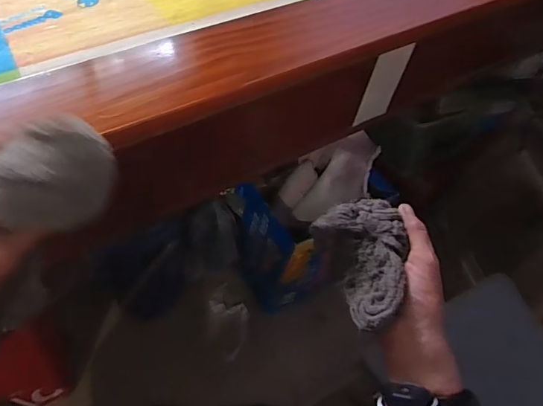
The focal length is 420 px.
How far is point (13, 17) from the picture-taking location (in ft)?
1.676

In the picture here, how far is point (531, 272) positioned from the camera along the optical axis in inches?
34.86

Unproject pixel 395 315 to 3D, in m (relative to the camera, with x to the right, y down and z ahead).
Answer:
(0.104, 0.096, 0.416)

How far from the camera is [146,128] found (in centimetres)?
43.8

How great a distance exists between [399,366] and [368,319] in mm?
46

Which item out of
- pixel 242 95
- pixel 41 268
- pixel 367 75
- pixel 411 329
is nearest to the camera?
pixel 411 329

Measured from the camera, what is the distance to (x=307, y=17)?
565mm

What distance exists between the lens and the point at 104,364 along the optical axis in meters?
0.848

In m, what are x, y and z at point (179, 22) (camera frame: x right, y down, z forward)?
(-0.128, -0.253, 0.555)

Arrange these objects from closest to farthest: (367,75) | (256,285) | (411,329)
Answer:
(411,329)
(367,75)
(256,285)

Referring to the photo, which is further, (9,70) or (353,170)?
(353,170)

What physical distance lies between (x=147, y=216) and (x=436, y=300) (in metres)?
0.536

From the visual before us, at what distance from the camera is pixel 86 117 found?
409 mm

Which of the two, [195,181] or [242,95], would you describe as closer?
[242,95]

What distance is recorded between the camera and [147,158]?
2.486ft

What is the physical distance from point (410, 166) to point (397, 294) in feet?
2.094

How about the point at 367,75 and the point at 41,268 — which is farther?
the point at 41,268

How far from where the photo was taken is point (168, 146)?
0.760 m

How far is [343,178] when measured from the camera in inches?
31.82

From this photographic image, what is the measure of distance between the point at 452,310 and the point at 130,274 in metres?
0.574

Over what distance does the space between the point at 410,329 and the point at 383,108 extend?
17.12 inches

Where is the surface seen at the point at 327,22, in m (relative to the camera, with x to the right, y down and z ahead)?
(0.073, -0.244, 0.564)

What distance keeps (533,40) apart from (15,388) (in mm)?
1265
